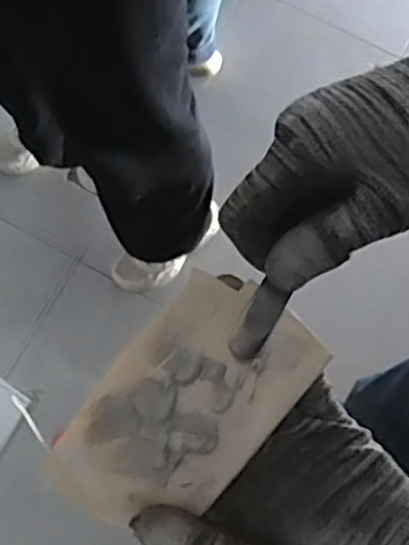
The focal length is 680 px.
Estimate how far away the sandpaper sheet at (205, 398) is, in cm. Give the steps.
Edges: (257, 287), (78, 502)
Physical size ≈ 11.4 cm
Apparent size = sqrt((257 - 78)^2 + (502 - 287)^2) = 280 px
Distance = focal length * physical size / apparent size = 680 * 11.4 / 280 = 27.7 cm
